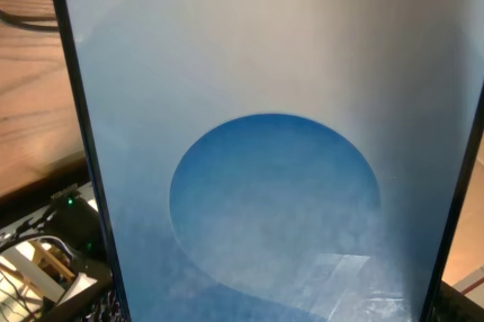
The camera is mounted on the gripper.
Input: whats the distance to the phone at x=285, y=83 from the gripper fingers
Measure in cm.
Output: Around 5.6 centimeters
